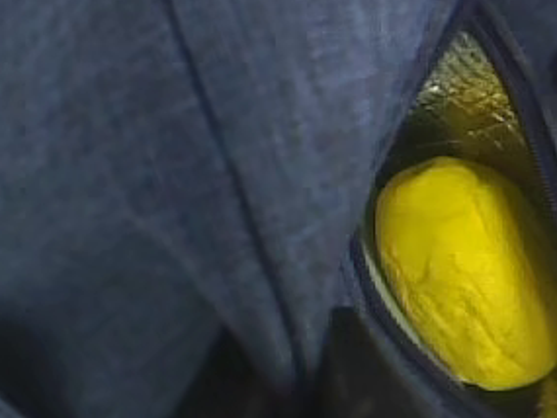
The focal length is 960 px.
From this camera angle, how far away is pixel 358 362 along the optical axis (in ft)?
0.334

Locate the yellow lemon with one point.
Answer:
(475,266)

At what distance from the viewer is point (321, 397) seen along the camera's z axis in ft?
0.312

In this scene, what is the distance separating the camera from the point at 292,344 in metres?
0.095

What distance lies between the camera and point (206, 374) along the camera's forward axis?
0.101 m
